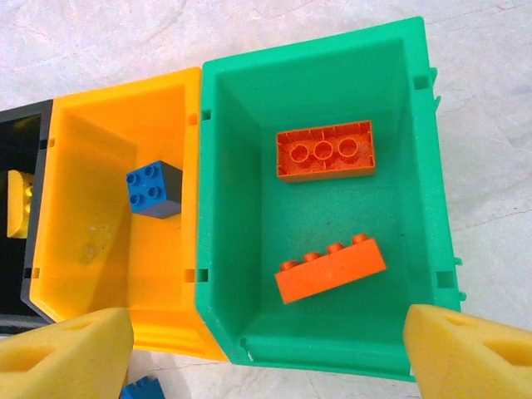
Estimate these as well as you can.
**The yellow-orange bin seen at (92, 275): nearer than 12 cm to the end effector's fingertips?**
No.

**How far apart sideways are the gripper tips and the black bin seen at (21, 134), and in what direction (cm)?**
20.6 to the left

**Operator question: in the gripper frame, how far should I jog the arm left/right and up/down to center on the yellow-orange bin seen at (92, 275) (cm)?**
12.9 to the left; 8.5 down

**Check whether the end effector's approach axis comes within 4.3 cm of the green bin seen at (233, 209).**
Yes.

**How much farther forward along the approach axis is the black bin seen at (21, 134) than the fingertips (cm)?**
20.1

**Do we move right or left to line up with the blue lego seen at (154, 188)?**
left

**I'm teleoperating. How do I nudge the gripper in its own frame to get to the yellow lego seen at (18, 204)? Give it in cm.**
22.3 to the left; 6.0 down; 19.3 forward

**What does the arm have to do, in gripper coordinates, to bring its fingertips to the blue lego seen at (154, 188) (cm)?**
8.0 to the left; 2.3 down; 14.7 forward

